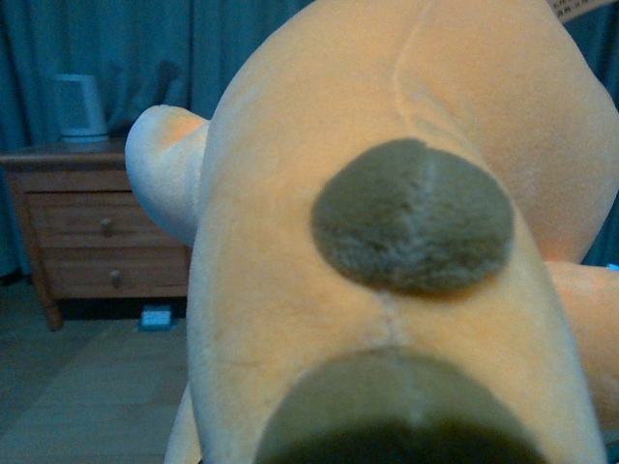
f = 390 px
Q: From the camera's point of view, how much farther is point (x=45, y=245) than point (x=415, y=270)?
A: 95.9cm
Q: How much deeper does point (x=90, y=211) sit in the image than the orange-yellow plush toy at (x=387, y=193)?
A: 93.1cm
Q: How far is it from the orange-yellow plush toy at (x=387, y=193) over to point (x=553, y=204)?
A: 6.1cm
Q: Please report the distance between the lens and point (x=553, y=204).
A: 9.8cm
